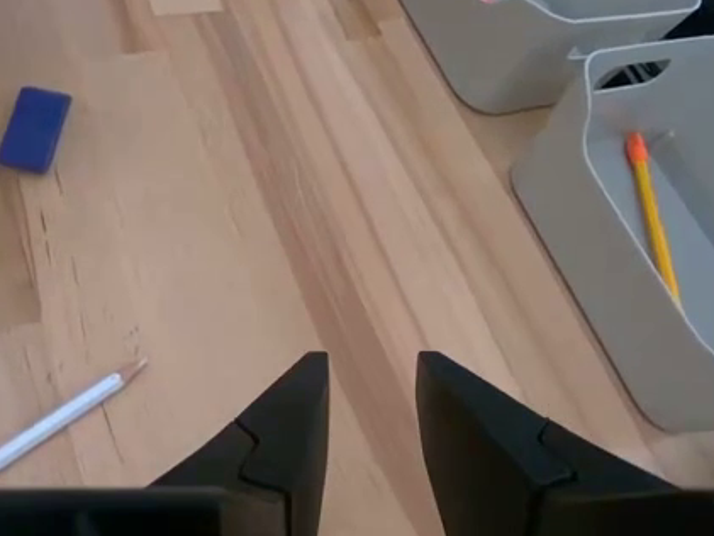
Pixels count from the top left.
Is the separation between the pencil at (653, 216) and the camera under 0.6 meters? Return a boolean. True
I want to know how far the surface at (36, 375) is from the camera. (in m) Approximately 0.210 meters
Along the camera's viewing axis, how much farther is the surface at (463, 68) than the surface at (345, 201) in m? Approximately 0.048 meters
How far back from the lens is the surface at (385, 499) in m? Approximately 0.234 meters
